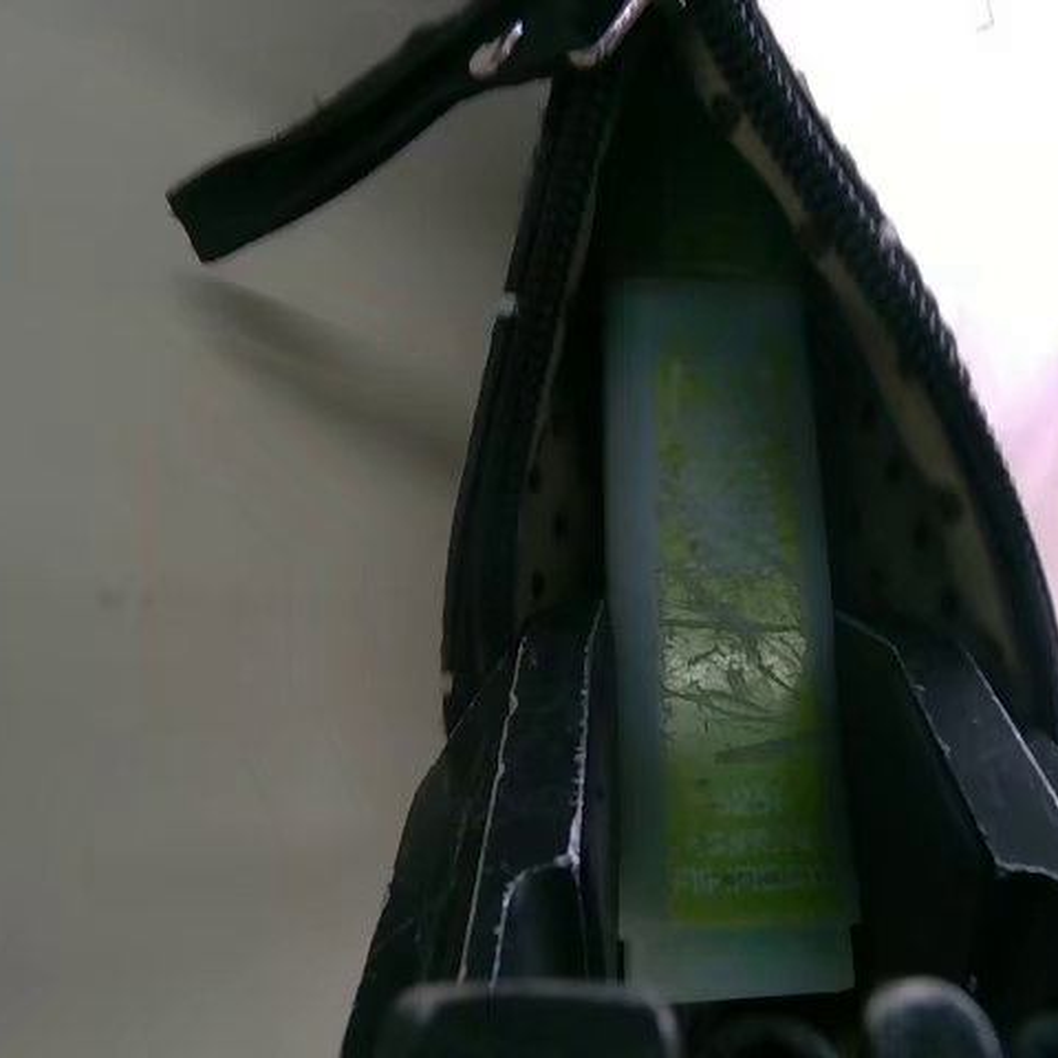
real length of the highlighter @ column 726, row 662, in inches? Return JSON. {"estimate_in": 2.8}
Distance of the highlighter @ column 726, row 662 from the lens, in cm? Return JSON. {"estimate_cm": 8.6}
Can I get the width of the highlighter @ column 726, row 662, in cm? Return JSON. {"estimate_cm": 2.1}
